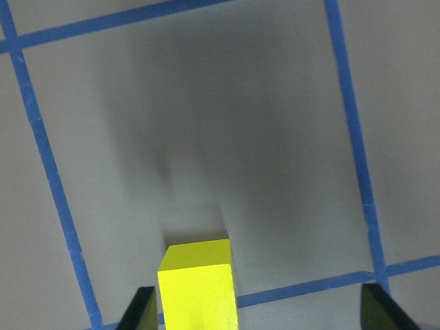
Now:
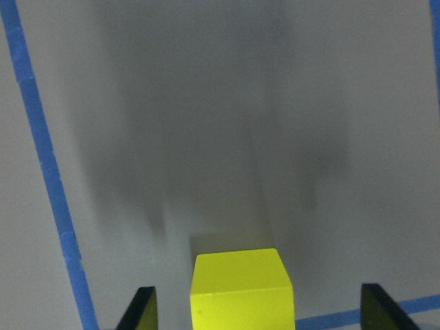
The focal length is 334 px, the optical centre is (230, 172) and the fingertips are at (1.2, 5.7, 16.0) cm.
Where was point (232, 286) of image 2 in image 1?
[189, 264]
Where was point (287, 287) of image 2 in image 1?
[230, 263]
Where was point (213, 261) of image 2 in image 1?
[180, 248]
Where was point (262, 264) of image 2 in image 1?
[214, 249]
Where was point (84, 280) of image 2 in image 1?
[84, 268]
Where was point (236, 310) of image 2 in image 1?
[191, 281]
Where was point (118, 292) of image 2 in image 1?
[111, 276]
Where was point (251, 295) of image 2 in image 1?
[203, 270]
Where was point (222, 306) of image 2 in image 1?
[182, 279]
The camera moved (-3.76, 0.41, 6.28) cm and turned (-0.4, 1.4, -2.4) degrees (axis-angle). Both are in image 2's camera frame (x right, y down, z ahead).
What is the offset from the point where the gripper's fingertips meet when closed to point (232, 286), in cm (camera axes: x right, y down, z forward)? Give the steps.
Match in image 1: (189, 264)
Lens distortion: small
With the camera's turn undone = (189, 264) rotated by (0.4, -1.4, 2.4) degrees = (177, 260)
Disparity in x = 177 - 232 = -55 px
Pixels from centre = 177 - 230 = -53 px
Depth = (focal length × move right - pixels from centre × move ahead) / disparity = (334 × (-3.76) - (-53) × 6.28) / (-55) = (-1255.84 - (-332.84)) / (-55) = -923 / (-55) = 16.8 cm
Right of the camera = (x - centre x) × depth / focal length = (232 - 230) × 16.8 / 334 = 0.1 cm
Down from the camera = (y - centre y) × depth / focal length = (286 - 172) × 16.8 / 334 = 5.7 cm
Offset = (right, down, depth) - fingertips = (0.1, 5.7, 16.8) - (1.2, 5.7, 16.0) = (-1.1, 0.0, 0.8) cm
Between the fingers? maybe
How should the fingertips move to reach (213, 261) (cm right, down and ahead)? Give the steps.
Match in image 1: (180, 248)
Lens distortion: small
With the camera's turn undone = (180, 248) rotated by (0.4, -1.4, 2.4) degrees = (169, 244)
Disparity in x = 169 - 213 = -44 px
Pixels from centre = 169 - 230 = -61 px
Depth = (focal length × move right - pixels from centre × move ahead) / disparity = (334 × (-3.76) - (-61) × 6.28) / (-44) = (-1255.84 - (-383.08)) / (-44) = -872.76 / (-44) = 19.8 cm
Right of the camera = (x - centre x) × depth / focal length = (213 - 230) × 19.8 / 334 = -1.0 cm
Down from the camera = (y - centre y) × depth / focal length = (261 - 172) × 19.8 / 334 = 5.3 cm
Offset = (right, down, depth) - fingertips = (-1.0, 5.3, 19.8) - (1.2, 5.7, 16.0) = (-2.2, -0.4, 3.8) cm
Between the fingers? no
